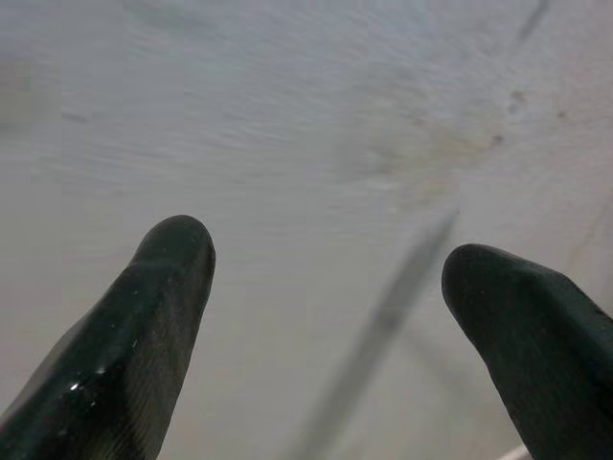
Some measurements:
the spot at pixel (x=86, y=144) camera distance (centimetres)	13.5
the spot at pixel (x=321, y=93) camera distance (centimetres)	16.0
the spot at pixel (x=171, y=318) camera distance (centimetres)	7.0
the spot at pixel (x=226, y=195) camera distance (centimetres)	16.7
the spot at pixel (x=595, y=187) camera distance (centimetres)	29.0
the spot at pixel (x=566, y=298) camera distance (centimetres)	6.9
